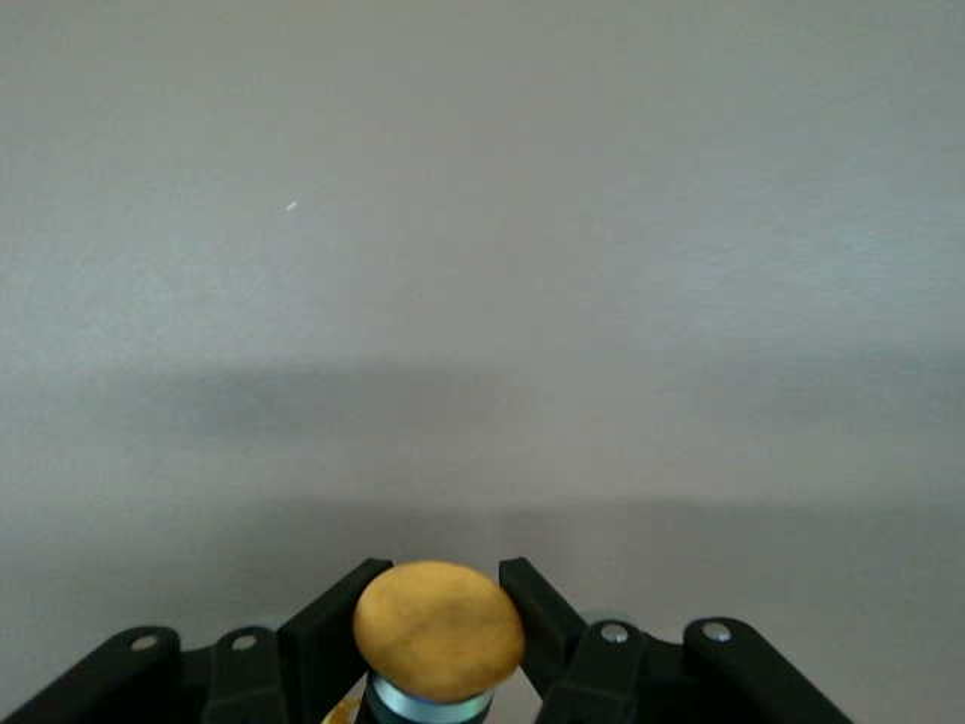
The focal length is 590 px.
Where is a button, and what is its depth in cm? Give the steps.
Location: (441, 632)
Opposite edges: (356, 642), (523, 642)
Size in the image = 523 - 356 = 167 px
Physical size ~ 3.5 cm
Depth = focal length * physical size / size in the image = 590 * 3.5 / 167 = 12.4 cm
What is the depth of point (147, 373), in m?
0.26
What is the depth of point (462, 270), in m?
0.24
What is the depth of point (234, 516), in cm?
25.6
